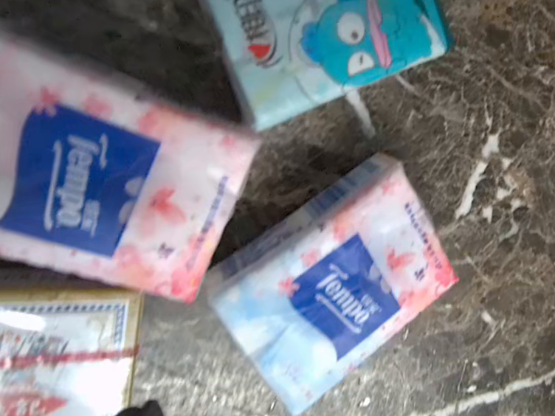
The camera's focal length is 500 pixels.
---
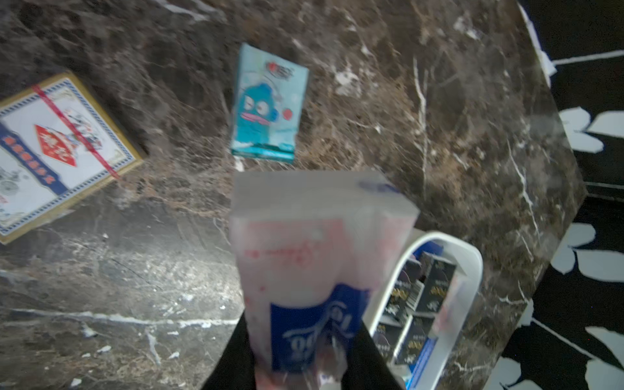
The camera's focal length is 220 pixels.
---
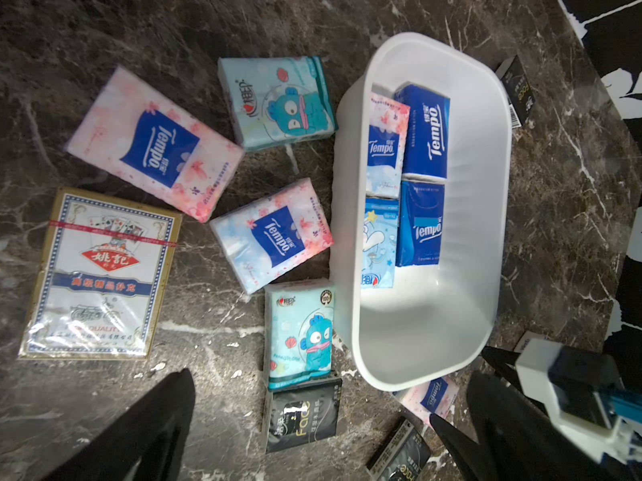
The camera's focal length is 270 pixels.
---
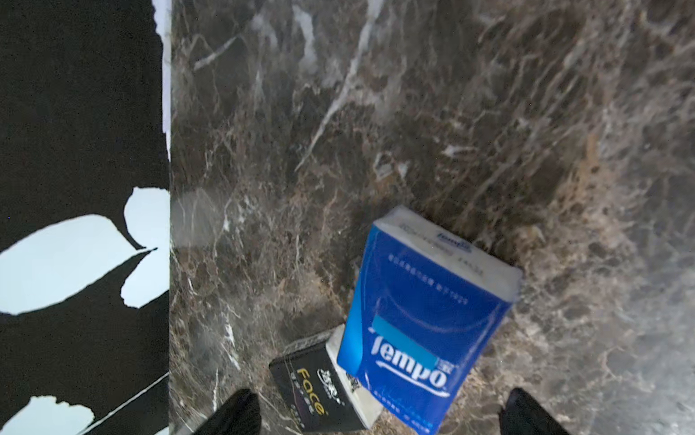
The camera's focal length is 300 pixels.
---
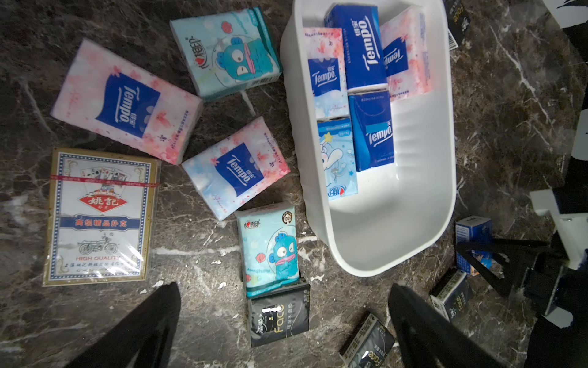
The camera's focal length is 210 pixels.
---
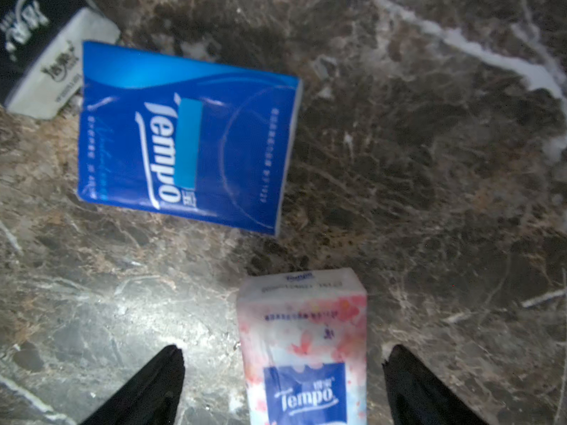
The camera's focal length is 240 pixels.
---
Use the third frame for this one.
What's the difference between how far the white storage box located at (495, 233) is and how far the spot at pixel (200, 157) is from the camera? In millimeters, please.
83
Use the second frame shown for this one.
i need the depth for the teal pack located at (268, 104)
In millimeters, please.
165
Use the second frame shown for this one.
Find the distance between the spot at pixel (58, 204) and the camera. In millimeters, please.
134
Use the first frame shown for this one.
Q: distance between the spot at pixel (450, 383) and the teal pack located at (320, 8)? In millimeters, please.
169
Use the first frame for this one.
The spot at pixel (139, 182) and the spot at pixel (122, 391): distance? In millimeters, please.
64
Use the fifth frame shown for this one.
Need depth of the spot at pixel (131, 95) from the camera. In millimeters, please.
138
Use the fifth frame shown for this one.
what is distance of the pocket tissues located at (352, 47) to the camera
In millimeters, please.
197
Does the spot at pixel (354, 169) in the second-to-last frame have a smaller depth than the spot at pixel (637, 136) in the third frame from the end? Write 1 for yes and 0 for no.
0
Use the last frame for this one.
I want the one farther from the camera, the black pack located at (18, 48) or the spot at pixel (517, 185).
spot at pixel (517, 185)
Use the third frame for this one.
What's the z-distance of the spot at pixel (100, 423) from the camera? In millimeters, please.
185
